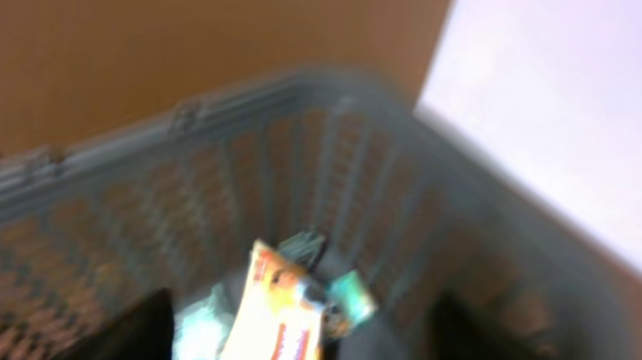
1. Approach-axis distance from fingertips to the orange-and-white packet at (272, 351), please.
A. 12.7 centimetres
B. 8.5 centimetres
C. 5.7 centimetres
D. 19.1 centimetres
D. 19.1 centimetres
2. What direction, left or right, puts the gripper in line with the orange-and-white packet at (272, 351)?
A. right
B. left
B. left
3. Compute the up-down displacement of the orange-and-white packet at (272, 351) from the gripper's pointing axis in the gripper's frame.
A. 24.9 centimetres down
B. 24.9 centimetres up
A. 24.9 centimetres down
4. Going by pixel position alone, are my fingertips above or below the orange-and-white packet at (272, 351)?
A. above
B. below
A. above
